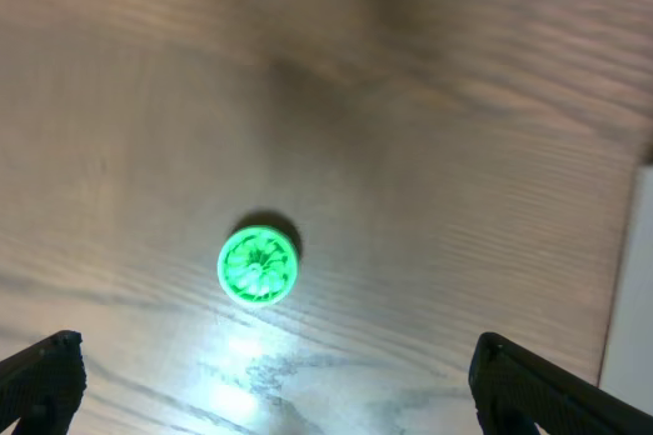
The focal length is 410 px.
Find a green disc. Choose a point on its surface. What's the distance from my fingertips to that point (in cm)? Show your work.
Where the fingertips would meet: at (267, 354), depth ≈ 9.5 cm
Green disc: at (259, 253), depth ≈ 26.2 cm
Forward = object depth - fingertip depth = 26.2 - 9.5 = 16.7 cm
Right of the fingertips ≈ -0.7 cm
Down from the fingertips ≈ -0.6 cm
Total distance = √(forward² + right² + down²) = √(16.7² + (-0.7)² + (-0.6)²) = 16.7 cm
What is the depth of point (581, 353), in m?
0.269
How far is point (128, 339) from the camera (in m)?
0.297
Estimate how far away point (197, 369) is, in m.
0.293
